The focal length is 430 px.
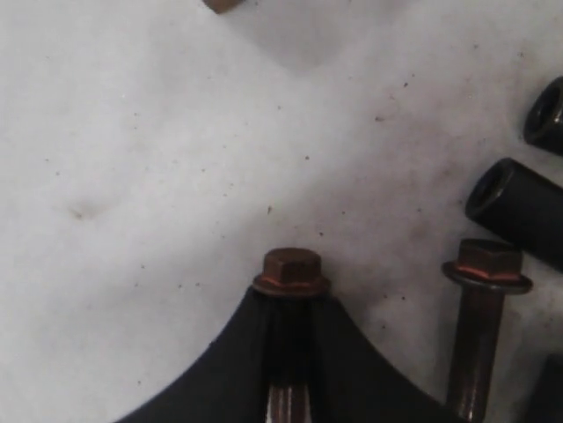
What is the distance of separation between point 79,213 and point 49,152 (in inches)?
0.80

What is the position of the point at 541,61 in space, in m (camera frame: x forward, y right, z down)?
(0.114, 0.067, -0.034)

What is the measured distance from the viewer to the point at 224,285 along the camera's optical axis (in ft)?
0.41

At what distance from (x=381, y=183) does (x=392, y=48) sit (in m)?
0.04

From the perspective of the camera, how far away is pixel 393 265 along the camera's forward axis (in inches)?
4.75

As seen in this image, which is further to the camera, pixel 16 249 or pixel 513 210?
pixel 16 249

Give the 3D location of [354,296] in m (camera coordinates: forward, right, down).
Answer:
(0.122, 0.020, 0.029)

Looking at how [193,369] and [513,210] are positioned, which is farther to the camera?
[513,210]

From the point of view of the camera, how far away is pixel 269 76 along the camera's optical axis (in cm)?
12.2

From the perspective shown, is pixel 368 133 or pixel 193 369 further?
pixel 368 133

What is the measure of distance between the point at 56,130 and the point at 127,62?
1.16 inches

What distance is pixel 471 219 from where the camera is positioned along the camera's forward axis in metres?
0.11

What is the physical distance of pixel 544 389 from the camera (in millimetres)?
111

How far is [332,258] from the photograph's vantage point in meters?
0.12

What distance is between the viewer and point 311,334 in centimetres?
9.9

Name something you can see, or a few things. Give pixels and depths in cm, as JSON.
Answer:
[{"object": "rusty reddish-brown hex-head bolt", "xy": [292, 269], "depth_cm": 11.1}]

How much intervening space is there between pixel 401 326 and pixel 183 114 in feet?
0.28

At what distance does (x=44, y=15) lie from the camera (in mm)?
129
